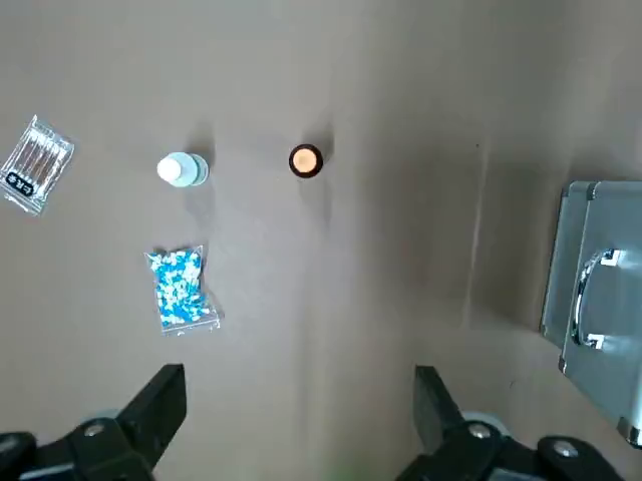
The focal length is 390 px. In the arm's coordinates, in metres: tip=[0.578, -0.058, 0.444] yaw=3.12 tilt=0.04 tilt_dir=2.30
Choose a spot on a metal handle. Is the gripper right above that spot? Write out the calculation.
Metal handle: pixel (609, 256)
Going straight down, the gripper lands at: (313, 233)
Gap right in the picture ≈ 0.310 m
Gap up in the picture ≈ 0.001 m
Picture right, in the arm's axes = (cos(yaw), sin(yaw)) = (cos(3.12), sin(3.12)) = (-1.000, 0.022)
Picture up, in the arm's axes = (-sin(yaw), cos(yaw)) = (-0.022, -1.000)
Move = gap right × picture right + gap up × picture up = 0.310 × (-1.000, 0.022) + 0.001 × (-0.022, -1.000) = (-0.310, 0.006) m
Goal = tip + move = (0.578, -0.058) + (-0.310, 0.006) = (0.268, -0.052) m
Distance to move = √((-0.310)² + 0.006²) = 0.310 m
Lined up (within 0.02 m)? 0.310 ≥ 0.02, so no
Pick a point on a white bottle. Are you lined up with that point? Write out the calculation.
White bottle: pixel (182, 169)
Going straight down, the gripper lands at: (313, 233)
Gap right in the picture ≈ -0.164 m
Gap up in the picture ≈ 0.093 m
Picture right, in the arm's axes = (cos(yaw), sin(yaw)) = (cos(3.12), sin(3.12)) = (-1.000, 0.022)
Picture up, in the arm's axes = (-sin(yaw), cos(yaw)) = (-0.022, -1.000)
Move = gap right × picture right + gap up × picture up = -0.164 × (-1.000, 0.022) + 0.093 × (-0.022, -1.000) = (0.162, -0.097) m
Goal = tip + move = (0.578, -0.058) + (0.162, -0.097) = (0.740, -0.155) m
Distance to move = √(0.162² + (-0.097)²) = 0.189 m
Lined up (within 0.02 m)? 0.189 ≥ 0.02, so no
